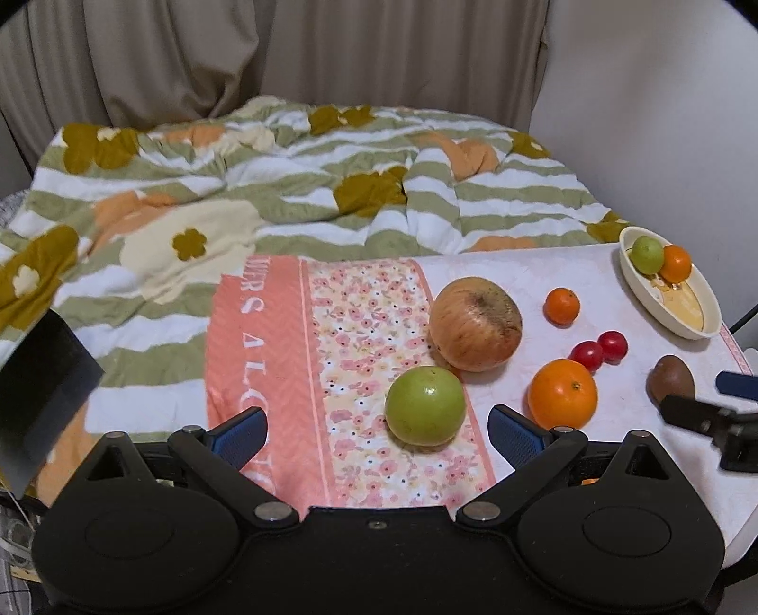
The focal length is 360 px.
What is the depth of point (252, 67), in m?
0.925
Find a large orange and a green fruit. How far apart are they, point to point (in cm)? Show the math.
Large orange: at (562, 396), depth ≈ 22.6 cm
Green fruit: at (425, 406), depth ≈ 21.0 cm
Gap in the image plane ≈ 10.3 cm
Depth gap = 22.6 - 21.0 = 1.6 cm
Total distance = √(gap in the image plane² + depth gap²) = √(10.3² + 1.6²) = 10.4 cm
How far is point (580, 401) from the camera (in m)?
0.224
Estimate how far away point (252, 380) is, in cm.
24.6
